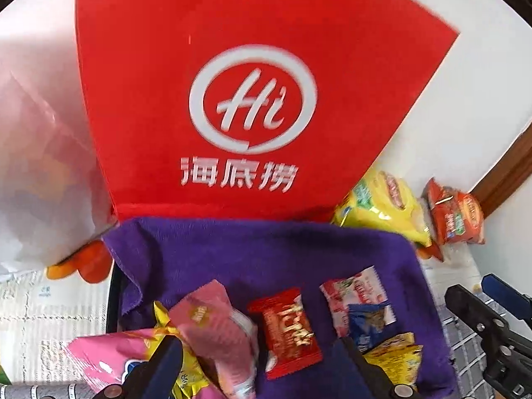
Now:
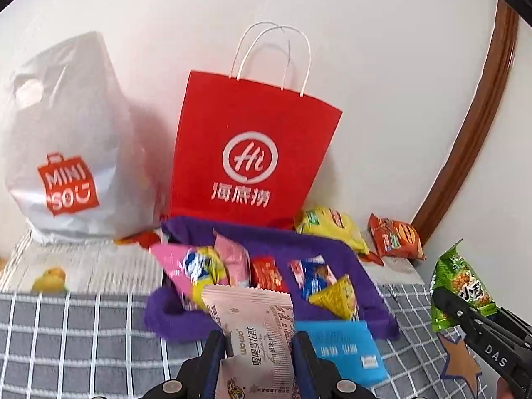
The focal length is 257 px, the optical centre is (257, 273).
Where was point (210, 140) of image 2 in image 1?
[154, 75]
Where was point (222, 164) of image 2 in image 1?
[191, 121]
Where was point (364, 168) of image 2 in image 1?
[436, 119]
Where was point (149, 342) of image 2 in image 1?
out of view
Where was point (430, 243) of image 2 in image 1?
[493, 221]
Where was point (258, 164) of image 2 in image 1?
[272, 116]
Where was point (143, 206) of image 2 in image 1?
[69, 216]
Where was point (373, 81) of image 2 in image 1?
out of view
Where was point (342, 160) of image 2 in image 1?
hidden
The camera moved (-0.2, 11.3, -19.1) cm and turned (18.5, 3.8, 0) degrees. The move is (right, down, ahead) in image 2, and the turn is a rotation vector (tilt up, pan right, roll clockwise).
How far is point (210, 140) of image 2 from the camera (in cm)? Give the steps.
In image 1: (154, 75)
Lens distortion: too large to triangulate
Depth ≈ 32.7 cm
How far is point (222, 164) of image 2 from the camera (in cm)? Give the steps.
In image 1: (191, 121)
Lens distortion: too large to triangulate
Depth ≈ 36.0 cm
